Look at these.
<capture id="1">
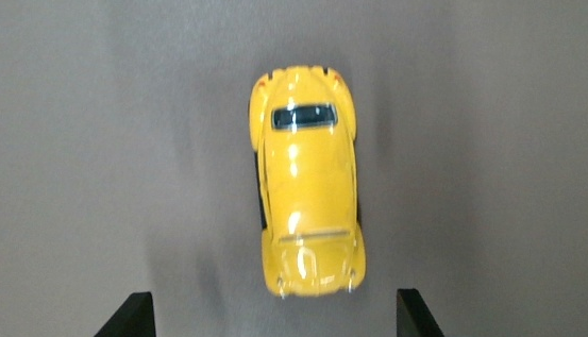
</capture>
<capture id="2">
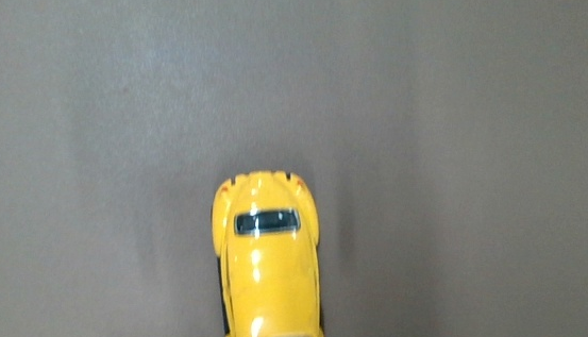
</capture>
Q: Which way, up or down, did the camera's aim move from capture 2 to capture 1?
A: down
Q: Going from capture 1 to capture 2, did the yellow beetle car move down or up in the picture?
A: down
